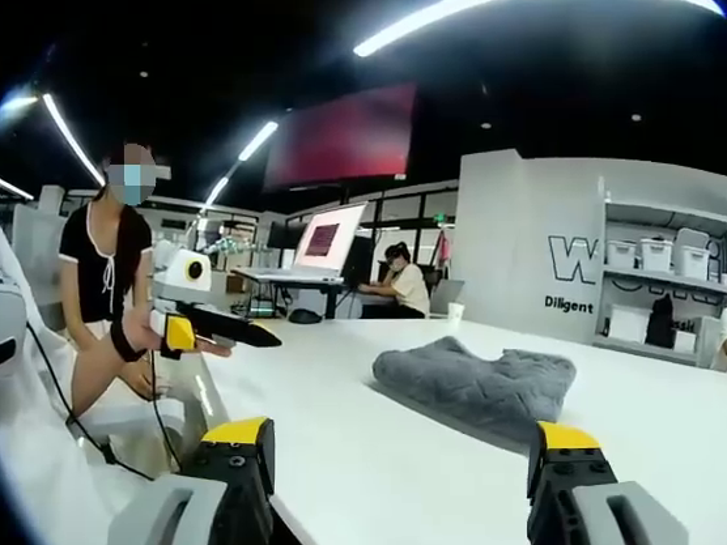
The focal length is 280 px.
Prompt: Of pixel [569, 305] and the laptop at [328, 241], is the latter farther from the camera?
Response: Nope.

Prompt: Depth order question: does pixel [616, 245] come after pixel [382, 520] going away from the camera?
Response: Yep.

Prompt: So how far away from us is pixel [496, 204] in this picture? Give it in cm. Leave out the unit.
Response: 270.4

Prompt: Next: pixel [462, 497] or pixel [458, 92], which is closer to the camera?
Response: pixel [462, 497]

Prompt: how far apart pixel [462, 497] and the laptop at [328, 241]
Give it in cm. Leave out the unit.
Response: 80.3

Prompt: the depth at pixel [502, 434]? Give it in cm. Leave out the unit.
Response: 21.3

